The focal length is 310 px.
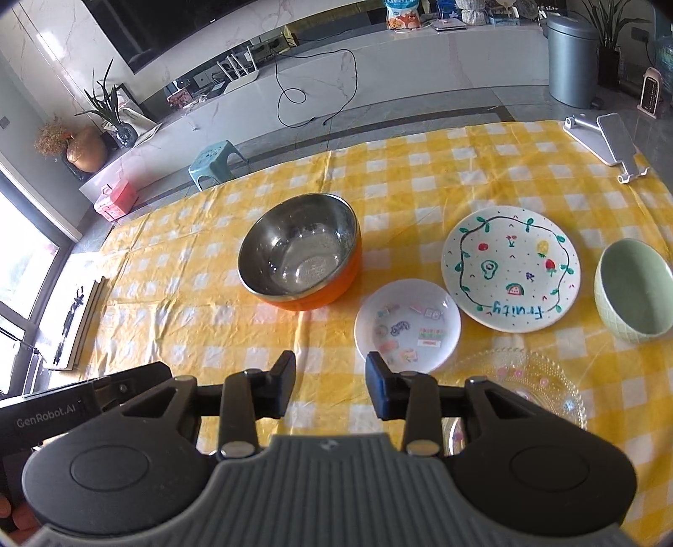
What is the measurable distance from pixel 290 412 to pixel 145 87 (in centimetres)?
212.0

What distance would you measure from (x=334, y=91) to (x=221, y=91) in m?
0.607

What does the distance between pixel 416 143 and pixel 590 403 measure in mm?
415

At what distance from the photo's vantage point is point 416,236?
0.346m

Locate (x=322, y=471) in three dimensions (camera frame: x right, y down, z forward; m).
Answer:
(-0.002, 0.034, 0.050)

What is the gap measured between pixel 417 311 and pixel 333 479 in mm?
260

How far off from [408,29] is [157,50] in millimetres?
1319

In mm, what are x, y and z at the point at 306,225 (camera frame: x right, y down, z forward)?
(-26, -62, 336)

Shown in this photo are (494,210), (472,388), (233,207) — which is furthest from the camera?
(233,207)

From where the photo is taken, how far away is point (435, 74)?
3.794 feet

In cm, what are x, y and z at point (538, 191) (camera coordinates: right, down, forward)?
(25.5, -11.3, 31.7)

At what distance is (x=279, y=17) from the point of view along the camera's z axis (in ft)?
3.793

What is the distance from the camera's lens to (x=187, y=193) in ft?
4.943

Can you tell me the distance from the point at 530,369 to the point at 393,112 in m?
1.336

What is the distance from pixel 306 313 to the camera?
1.126ft

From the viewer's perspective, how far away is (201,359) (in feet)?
1.183

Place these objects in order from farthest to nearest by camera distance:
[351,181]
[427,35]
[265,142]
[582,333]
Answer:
[265,142], [427,35], [351,181], [582,333]

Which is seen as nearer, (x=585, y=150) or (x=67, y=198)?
(x=585, y=150)

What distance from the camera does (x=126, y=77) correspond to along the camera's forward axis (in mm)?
1346

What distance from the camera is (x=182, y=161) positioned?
5.450ft

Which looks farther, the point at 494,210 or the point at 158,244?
the point at 158,244

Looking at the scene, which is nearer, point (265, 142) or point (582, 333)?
point (582, 333)

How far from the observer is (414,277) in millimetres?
320
